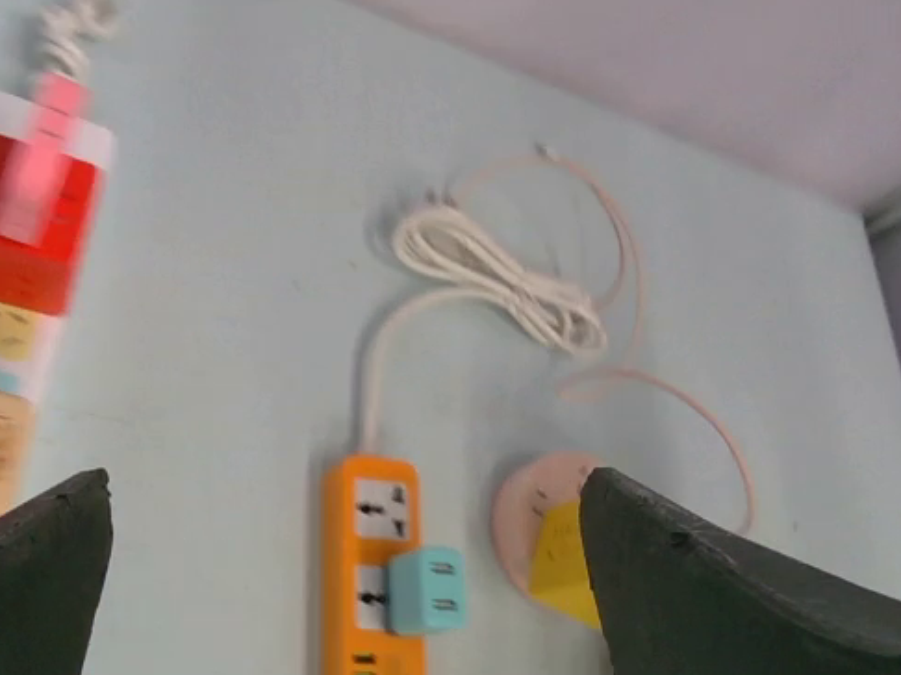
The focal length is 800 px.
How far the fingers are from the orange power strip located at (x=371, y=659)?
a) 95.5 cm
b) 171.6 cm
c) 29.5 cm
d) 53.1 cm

c

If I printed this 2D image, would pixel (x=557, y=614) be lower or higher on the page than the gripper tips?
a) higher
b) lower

b

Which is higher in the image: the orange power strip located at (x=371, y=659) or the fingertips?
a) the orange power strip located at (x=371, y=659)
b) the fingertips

b

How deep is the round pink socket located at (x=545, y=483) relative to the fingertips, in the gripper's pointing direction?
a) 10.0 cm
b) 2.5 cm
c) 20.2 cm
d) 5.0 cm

c

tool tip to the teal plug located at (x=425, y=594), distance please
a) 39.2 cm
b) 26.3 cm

b

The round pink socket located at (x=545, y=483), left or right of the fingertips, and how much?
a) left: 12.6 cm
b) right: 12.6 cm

b

